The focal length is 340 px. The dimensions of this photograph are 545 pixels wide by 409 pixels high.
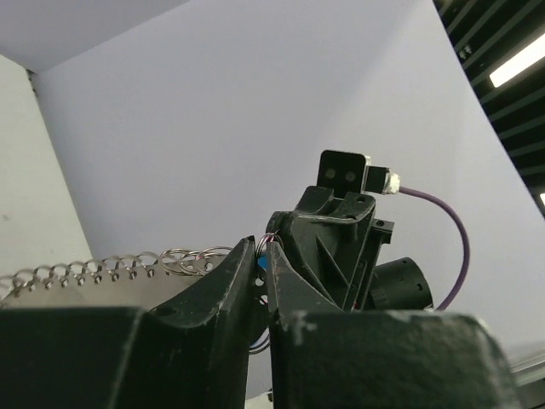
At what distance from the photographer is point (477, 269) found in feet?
2.297

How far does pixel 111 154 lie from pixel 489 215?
860 millimetres

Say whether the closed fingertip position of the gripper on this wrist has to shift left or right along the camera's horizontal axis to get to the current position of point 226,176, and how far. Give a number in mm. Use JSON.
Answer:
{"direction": "left", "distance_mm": 95}

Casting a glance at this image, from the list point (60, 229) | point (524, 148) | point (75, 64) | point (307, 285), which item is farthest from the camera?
point (524, 148)

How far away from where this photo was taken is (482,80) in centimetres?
274.5

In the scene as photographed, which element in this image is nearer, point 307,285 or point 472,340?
point 472,340

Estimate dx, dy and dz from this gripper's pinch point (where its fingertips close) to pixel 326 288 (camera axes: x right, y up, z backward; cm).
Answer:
(4.0, -3.3, -6.2)

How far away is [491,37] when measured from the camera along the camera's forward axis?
8.272 feet

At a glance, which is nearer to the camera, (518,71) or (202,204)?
(202,204)

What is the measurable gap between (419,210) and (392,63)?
1.103ft

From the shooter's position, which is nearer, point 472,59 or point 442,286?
point 442,286

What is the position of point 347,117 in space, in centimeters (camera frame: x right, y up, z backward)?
(17.3, 20.4, -75.0)

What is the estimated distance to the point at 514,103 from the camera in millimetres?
2558

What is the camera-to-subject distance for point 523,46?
2314 mm

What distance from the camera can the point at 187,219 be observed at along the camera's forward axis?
0.763 m

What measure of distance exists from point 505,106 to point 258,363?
2962mm

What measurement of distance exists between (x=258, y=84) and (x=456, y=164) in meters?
0.475

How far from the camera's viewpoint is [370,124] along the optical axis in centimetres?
74.4

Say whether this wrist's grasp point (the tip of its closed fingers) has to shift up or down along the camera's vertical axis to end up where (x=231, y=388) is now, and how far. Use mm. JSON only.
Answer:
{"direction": "down", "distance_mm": 33}

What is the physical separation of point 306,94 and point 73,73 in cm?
57.4

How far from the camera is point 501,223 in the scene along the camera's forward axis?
2.309ft

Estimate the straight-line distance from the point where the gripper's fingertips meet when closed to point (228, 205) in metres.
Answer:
0.616

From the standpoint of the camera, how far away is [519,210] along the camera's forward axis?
0.703 meters

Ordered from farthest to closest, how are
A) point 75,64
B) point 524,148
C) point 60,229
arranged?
point 524,148, point 75,64, point 60,229

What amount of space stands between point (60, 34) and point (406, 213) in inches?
34.10

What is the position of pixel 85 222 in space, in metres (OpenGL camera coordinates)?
(-0.434, -0.034, -0.780)

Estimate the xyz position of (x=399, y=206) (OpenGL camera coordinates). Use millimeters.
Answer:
(282, 4, -729)
